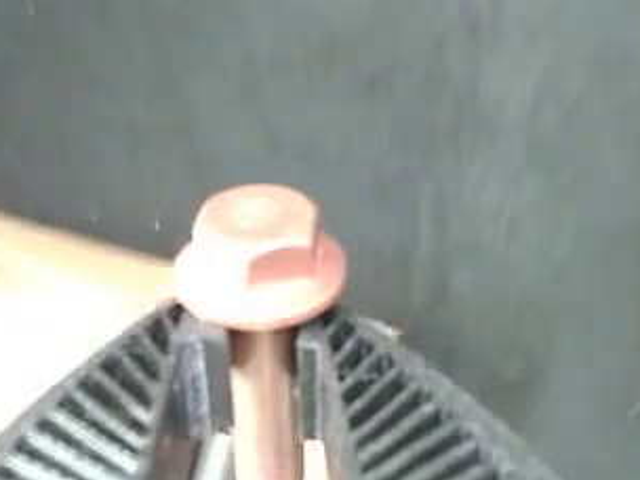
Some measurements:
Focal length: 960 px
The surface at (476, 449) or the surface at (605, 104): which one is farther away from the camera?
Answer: The surface at (605, 104)
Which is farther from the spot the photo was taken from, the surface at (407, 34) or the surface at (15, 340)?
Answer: The surface at (15, 340)
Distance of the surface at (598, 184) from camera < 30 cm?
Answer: Yes
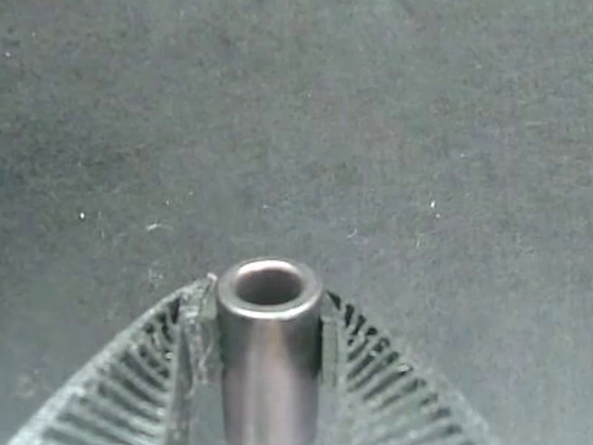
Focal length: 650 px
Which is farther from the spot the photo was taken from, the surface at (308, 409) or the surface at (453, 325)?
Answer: The surface at (453, 325)
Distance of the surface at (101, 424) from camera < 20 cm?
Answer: Yes
